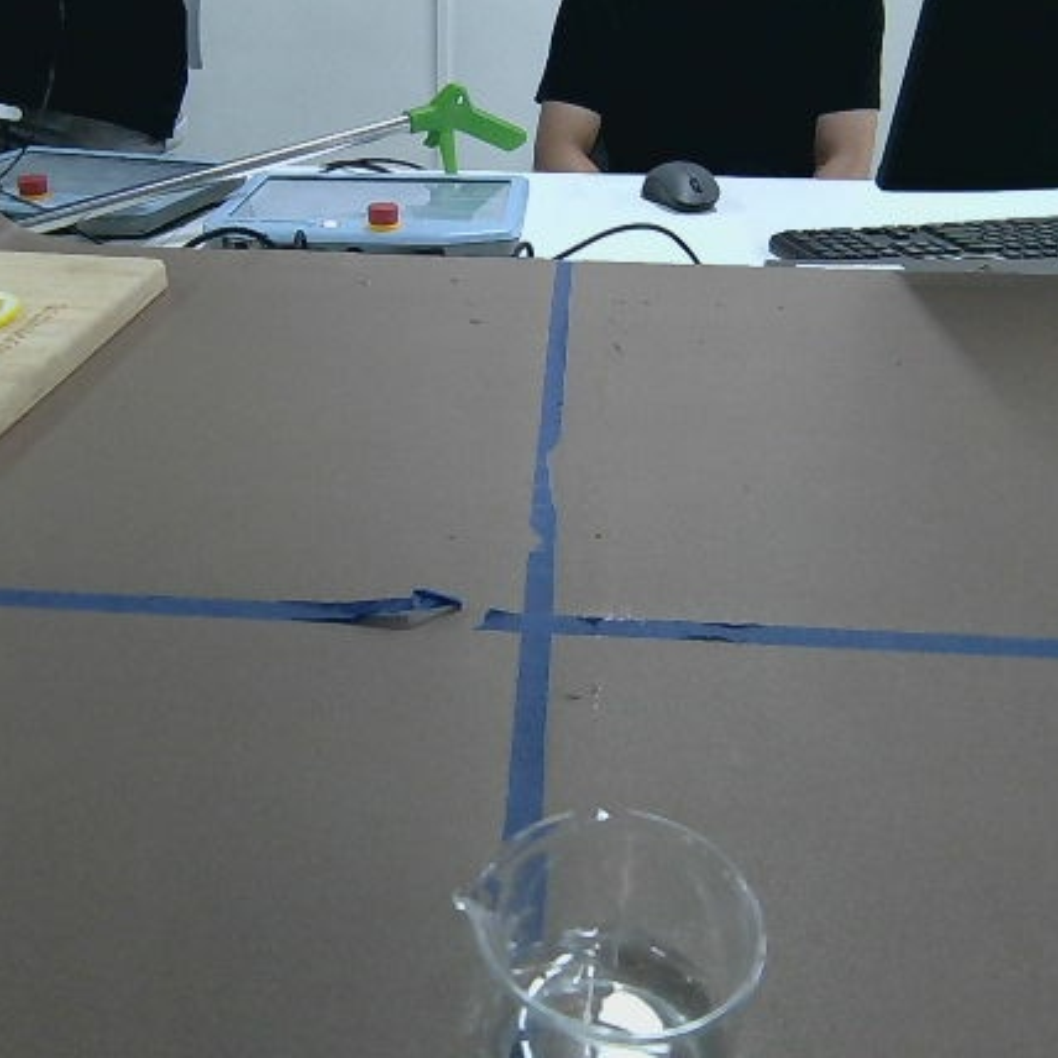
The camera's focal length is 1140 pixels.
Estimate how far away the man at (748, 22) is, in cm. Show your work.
Actual size ≈ 45.3 cm
Edge pixels: (558, 18), (881, 26)
Size in the image = √((881 − 558)² + (26 − 18)²) = 323 px
Distance from the camera = focal length × actual size / size in the image = 1140 × 45.3 / 323 = 159.9 cm
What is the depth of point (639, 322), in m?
0.63
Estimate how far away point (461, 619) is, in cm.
38.0
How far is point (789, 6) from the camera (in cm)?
157.8
